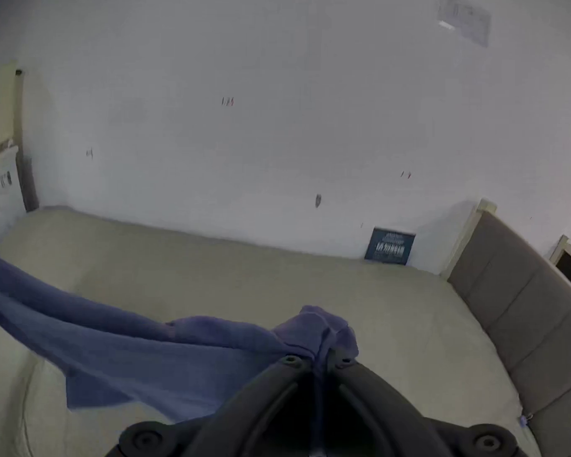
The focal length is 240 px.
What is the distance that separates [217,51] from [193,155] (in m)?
0.347

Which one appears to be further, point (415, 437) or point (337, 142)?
point (337, 142)

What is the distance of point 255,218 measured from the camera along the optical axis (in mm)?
834

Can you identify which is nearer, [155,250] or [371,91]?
[371,91]

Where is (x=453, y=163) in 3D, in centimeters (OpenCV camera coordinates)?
(57.5, -23.9, 66.4)

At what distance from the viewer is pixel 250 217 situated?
0.833 meters

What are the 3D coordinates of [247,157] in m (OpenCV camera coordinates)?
(-0.125, -0.227, 0.736)

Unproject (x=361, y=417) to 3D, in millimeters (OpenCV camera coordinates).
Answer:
(21, 58, 54)

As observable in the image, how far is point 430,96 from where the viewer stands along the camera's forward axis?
1.892 feet

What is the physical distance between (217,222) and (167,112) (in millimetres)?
429

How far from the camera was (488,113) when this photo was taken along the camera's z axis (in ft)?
1.811

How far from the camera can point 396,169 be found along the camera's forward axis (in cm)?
70.7

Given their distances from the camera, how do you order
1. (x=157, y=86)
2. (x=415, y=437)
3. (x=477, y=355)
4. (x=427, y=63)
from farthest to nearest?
(x=157, y=86) → (x=427, y=63) → (x=477, y=355) → (x=415, y=437)

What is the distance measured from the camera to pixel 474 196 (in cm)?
70.3

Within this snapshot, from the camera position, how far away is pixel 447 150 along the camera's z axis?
0.647 metres

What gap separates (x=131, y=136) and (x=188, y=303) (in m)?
0.635

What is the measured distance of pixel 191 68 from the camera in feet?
1.999

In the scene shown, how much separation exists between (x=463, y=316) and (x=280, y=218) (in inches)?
27.56

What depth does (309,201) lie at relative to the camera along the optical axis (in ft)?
2.588

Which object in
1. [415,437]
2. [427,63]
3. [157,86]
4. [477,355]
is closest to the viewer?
[415,437]

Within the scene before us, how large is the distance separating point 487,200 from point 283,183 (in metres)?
0.757

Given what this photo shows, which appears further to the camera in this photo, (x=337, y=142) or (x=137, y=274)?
(x=337, y=142)

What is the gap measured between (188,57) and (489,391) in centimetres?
124.5
